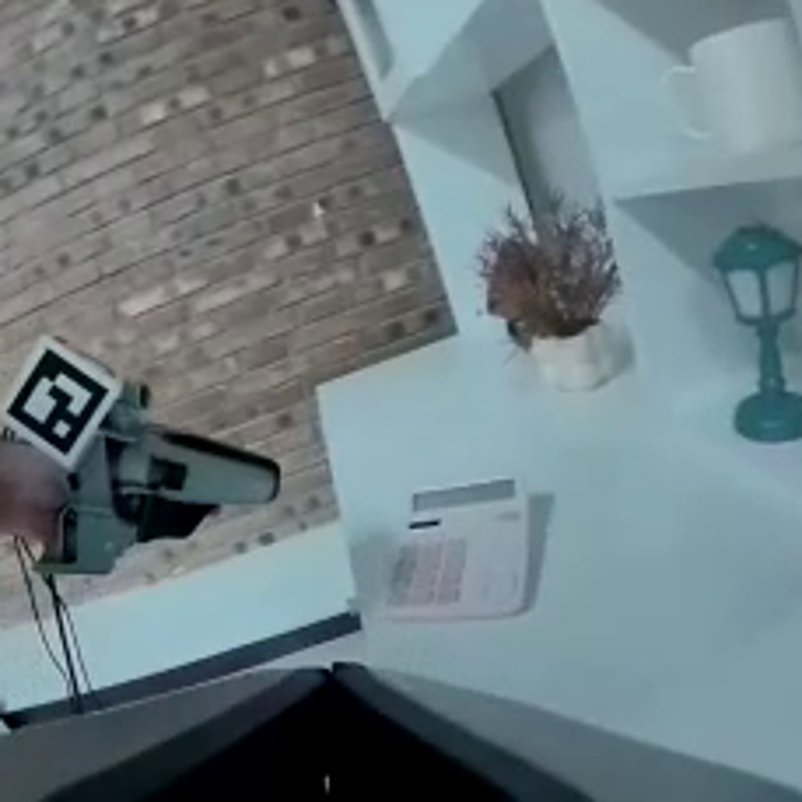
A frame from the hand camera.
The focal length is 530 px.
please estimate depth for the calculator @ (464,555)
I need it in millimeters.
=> It's roughly 426 millimeters from the lens.
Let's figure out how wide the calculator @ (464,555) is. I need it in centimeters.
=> Maybe 10.8 centimeters.
